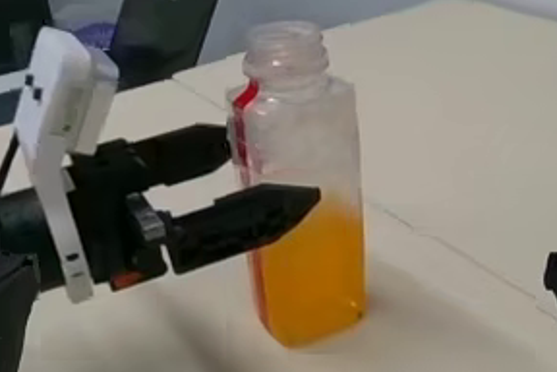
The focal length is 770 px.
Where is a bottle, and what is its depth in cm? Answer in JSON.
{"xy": [293, 117], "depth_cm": 35.1}
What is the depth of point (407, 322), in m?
0.397
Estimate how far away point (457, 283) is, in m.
0.418
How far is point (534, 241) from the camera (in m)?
0.441
